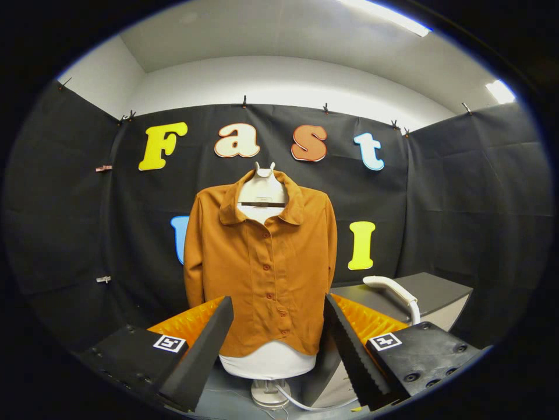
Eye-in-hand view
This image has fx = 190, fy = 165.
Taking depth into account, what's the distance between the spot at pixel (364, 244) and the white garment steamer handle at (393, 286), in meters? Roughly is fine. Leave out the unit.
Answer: 0.55
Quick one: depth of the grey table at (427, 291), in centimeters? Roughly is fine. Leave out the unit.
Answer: 45
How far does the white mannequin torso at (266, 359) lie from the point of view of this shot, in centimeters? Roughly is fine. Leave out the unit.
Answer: 42
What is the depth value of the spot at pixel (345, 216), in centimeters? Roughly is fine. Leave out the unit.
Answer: 101
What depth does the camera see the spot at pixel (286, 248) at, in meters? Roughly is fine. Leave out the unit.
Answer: 0.50
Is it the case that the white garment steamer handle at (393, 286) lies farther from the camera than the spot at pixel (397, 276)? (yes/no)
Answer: No.
